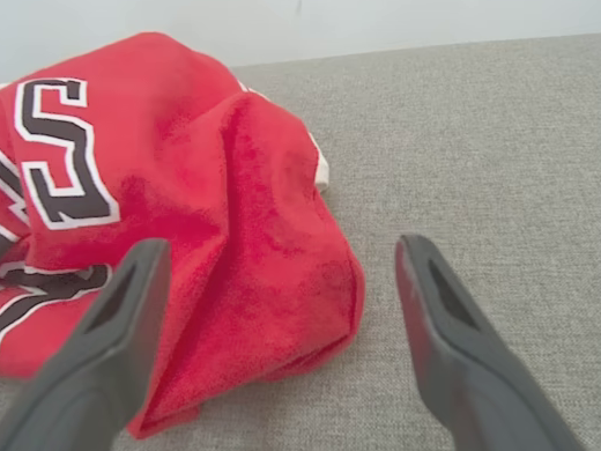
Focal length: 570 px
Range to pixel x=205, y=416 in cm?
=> 18.0 cm
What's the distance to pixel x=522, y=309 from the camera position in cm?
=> 19.0 cm
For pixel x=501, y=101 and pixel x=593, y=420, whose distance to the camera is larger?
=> pixel x=501, y=101
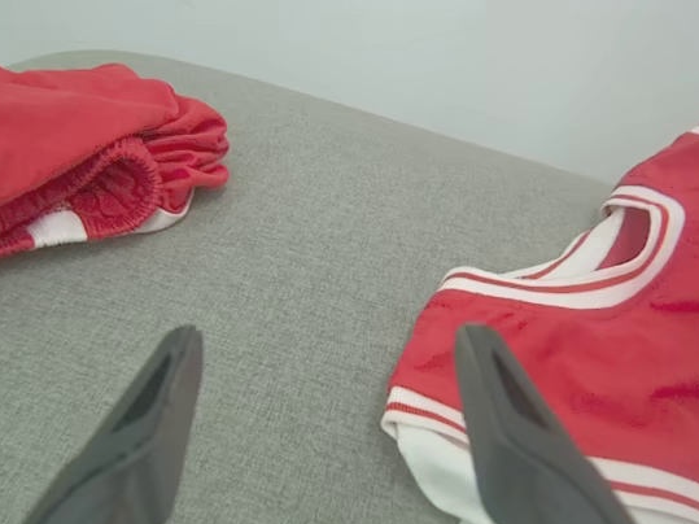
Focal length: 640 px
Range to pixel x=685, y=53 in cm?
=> 58.7 cm
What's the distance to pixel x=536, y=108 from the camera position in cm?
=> 63.1 cm
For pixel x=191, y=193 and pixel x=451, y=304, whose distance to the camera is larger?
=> pixel x=191, y=193
